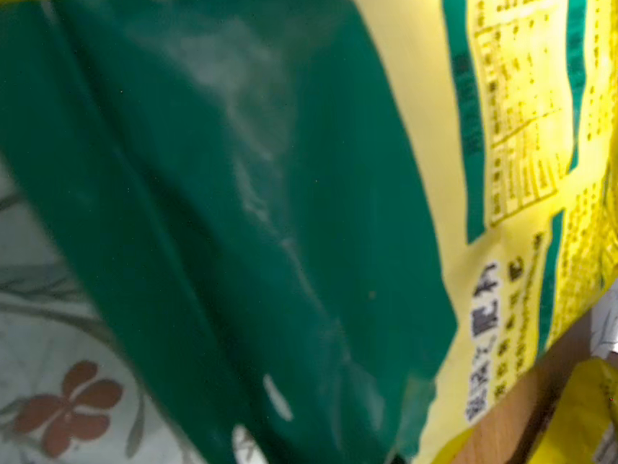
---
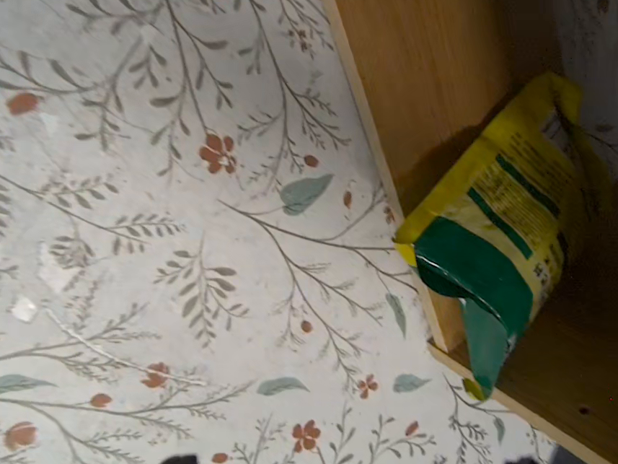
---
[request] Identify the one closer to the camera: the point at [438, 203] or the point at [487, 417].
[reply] point at [438, 203]
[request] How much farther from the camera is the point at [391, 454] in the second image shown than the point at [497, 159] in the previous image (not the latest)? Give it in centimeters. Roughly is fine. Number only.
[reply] 24
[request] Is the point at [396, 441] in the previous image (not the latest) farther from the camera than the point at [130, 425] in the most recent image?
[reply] no
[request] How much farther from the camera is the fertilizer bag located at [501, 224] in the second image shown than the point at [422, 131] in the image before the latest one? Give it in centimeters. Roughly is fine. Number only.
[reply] 17
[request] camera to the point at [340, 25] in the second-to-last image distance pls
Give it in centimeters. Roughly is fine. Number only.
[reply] 7
